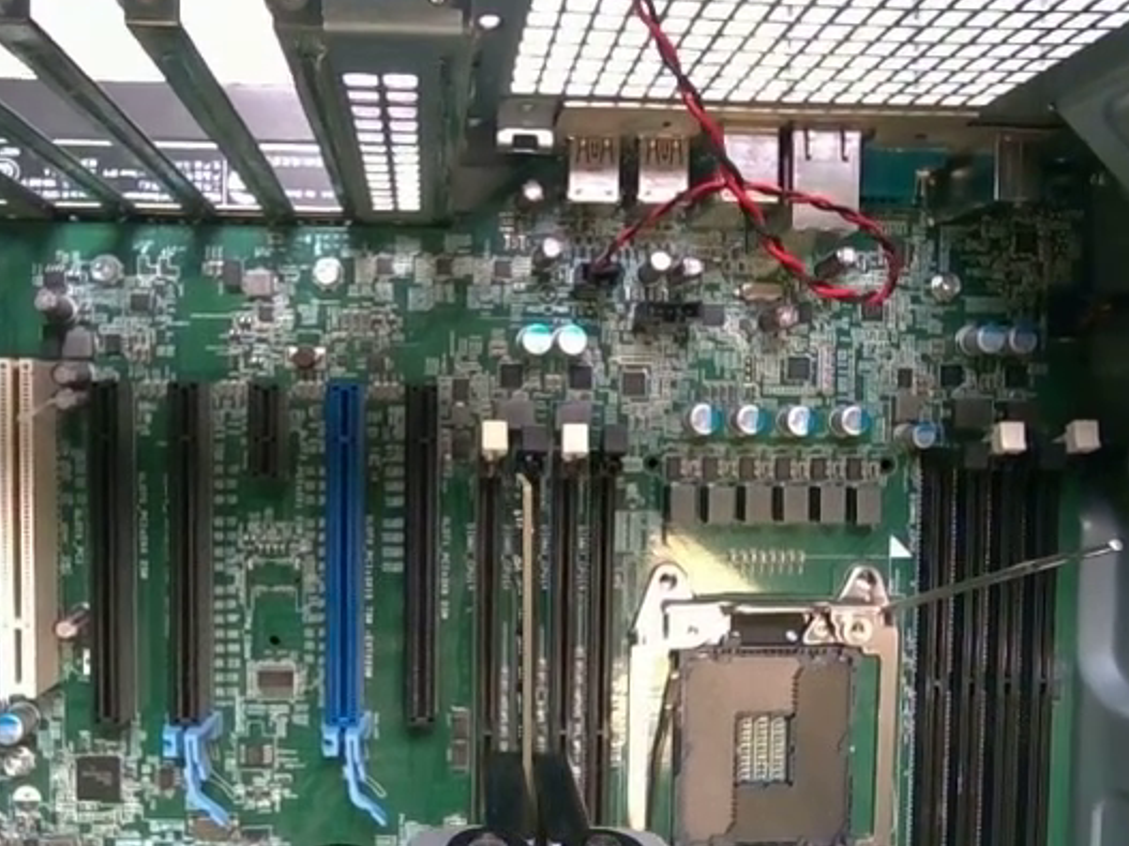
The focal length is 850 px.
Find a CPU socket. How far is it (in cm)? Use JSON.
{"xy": [770, 742], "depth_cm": 23.6}
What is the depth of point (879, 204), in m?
0.231
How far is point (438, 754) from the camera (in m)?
0.233
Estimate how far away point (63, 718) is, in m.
0.228
